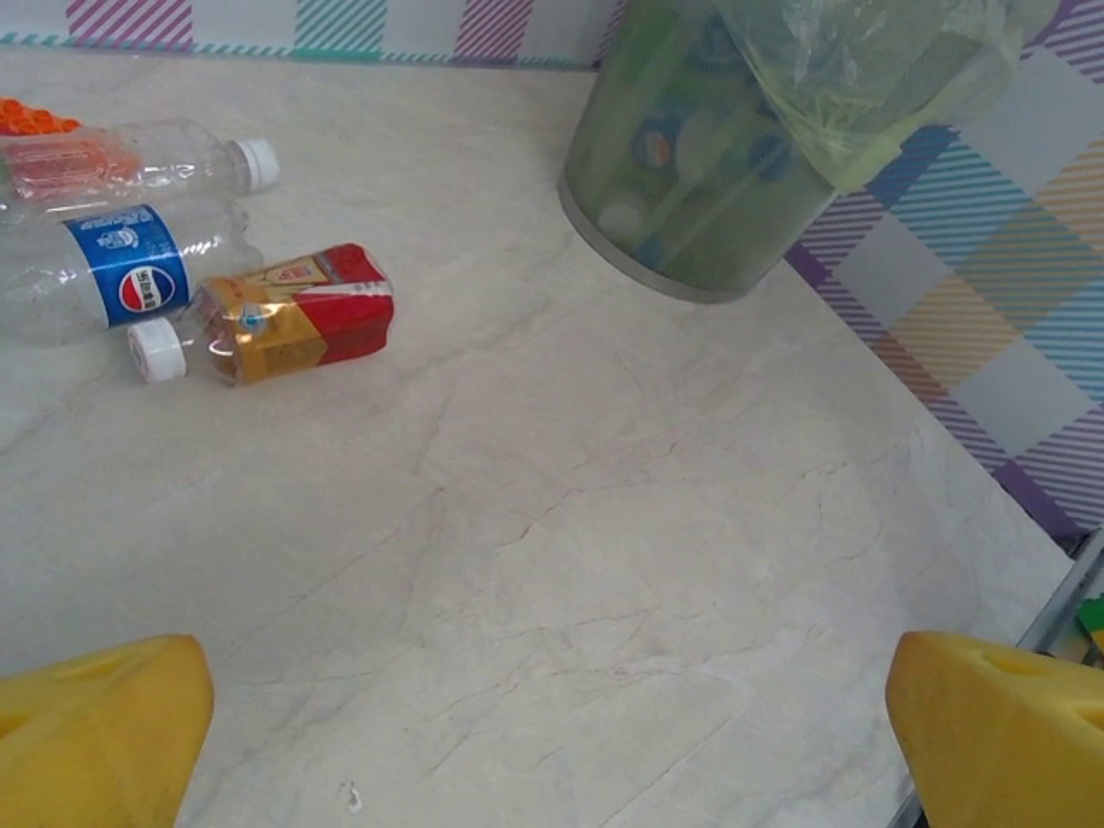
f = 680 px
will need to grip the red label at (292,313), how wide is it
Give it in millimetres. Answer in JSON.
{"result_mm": 56}
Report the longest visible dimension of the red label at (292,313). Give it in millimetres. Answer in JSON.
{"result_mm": 90}
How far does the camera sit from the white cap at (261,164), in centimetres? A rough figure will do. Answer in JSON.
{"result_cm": 43}
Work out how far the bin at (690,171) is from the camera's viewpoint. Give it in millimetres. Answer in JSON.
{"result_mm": 496}
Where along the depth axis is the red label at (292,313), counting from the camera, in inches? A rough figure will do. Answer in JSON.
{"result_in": 14}
